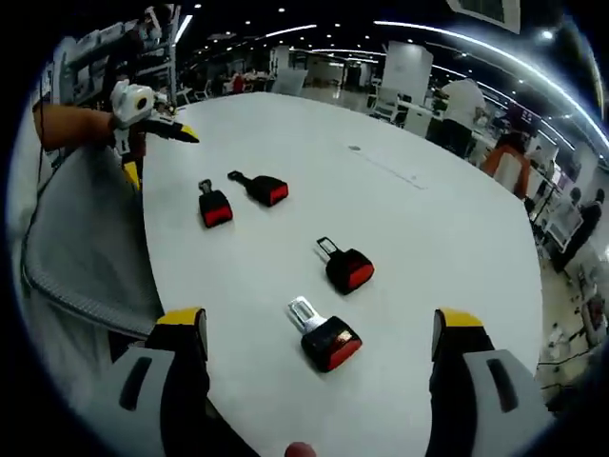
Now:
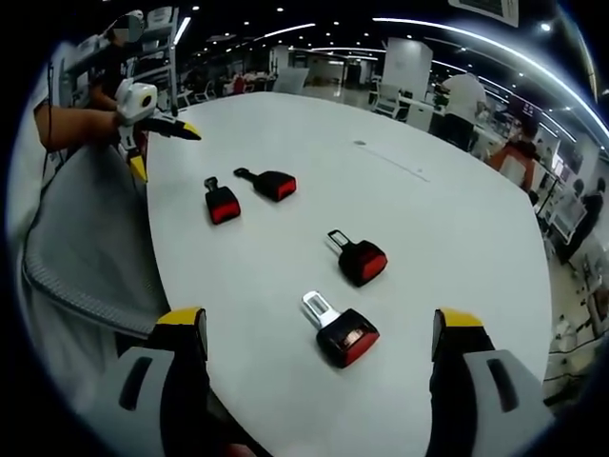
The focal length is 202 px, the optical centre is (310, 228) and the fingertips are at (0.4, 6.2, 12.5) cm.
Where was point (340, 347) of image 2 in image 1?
[323, 353]
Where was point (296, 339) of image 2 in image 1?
[282, 344]
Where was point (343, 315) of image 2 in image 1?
[327, 322]
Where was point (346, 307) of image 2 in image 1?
[331, 314]
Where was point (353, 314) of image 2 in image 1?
[337, 321]
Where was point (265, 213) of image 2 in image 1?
[257, 218]
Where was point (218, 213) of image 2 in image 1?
[211, 217]
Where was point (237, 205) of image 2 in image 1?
[229, 209]
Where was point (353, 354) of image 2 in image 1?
[336, 360]
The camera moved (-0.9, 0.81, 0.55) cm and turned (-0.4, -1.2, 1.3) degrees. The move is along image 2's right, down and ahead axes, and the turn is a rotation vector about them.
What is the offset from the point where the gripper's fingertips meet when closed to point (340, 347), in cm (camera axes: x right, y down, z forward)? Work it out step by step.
Same point in image 1: (323, 353)
Lens distortion: too large to triangulate
Estimated depth: about 16.8 cm
Right of the camera: about 2.9 cm
Down from the camera: about 11.4 cm
From the fingertips = (right, down, depth) - fingertips = (2.9, 11.4, 16.8) - (0.4, 6.2, 12.5) = (2.5, 5.2, 4.3) cm
Between the fingers? no
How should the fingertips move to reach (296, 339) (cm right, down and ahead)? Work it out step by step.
Same point in image 1: (282, 344)
Lens distortion: too large to triangulate
Estimated depth: about 19.4 cm
Right of the camera: about -1.5 cm
Down from the camera: about 12.0 cm
From the fingertips = (right, down, depth) - fingertips = (-1.5, 12.0, 19.4) - (0.4, 6.2, 12.5) = (-1.9, 5.8, 6.9) cm
Between the fingers? no
